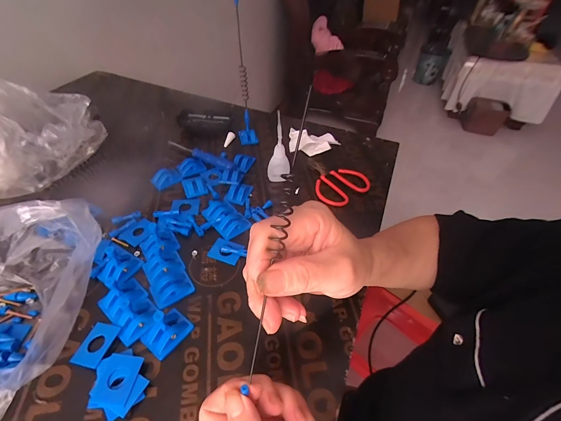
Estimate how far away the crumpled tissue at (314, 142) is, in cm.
54.5
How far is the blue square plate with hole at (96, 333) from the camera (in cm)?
29.4
